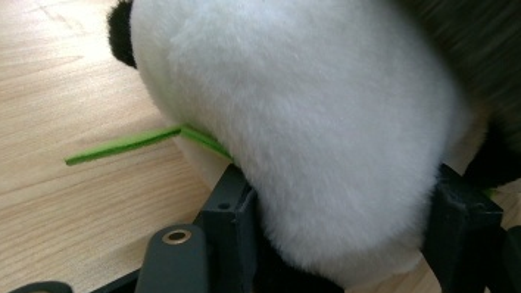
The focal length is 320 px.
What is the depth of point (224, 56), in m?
0.086
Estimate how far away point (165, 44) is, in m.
0.095
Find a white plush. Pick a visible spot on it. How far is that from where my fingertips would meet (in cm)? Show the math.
Where the fingertips would meet: at (331, 182), depth ≈ 11.2 cm
White plush: at (312, 81), depth ≈ 8.6 cm
Forward = object depth − fingertip depth = 8.6 − 11.2 = -2.6 cm
Right of the fingertips ≈ -0.7 cm
Down from the fingertips ≈ -2.8 cm
Distance = √(forward² + right² + down²) = √((-2.6)² + (-0.7)² + (-2.8)²) = 3.9 cm
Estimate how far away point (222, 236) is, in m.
0.074
